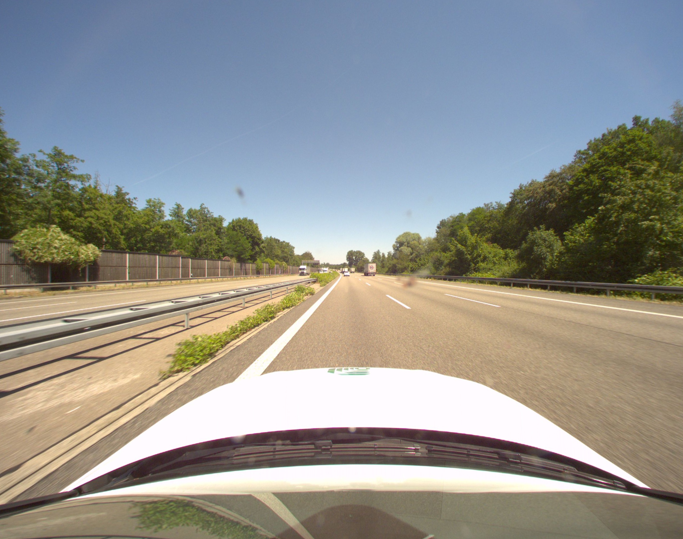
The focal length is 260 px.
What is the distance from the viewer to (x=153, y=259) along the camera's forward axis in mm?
32517

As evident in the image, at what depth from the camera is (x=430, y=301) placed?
12703mm

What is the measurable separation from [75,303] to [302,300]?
39.6 feet

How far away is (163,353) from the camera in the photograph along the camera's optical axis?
498 centimetres

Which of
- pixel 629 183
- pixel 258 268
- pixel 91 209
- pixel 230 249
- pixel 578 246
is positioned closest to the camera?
pixel 629 183

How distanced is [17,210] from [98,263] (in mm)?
6814

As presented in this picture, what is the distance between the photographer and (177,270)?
36517 mm

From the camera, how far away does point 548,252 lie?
21.1 m

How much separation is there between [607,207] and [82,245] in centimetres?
4207

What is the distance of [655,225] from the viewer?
43.7ft

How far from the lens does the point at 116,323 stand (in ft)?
15.4

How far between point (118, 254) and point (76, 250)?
6665 millimetres

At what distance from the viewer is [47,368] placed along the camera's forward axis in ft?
13.7

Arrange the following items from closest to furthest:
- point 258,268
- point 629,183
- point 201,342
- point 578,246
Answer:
1. point 201,342
2. point 629,183
3. point 578,246
4. point 258,268

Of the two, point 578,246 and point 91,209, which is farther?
point 91,209

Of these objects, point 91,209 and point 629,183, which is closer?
point 629,183

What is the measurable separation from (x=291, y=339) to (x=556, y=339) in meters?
5.73

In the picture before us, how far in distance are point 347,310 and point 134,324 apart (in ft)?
21.7

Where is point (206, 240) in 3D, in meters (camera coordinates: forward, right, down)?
(52.78, -27.03, -5.72)

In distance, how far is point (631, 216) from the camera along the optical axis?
16643 mm

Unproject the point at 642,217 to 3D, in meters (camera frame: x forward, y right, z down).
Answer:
(14.01, 16.45, -2.79)

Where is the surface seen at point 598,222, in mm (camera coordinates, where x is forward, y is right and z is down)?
(15682, 15690, -2841)

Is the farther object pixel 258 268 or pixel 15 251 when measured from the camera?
pixel 258 268
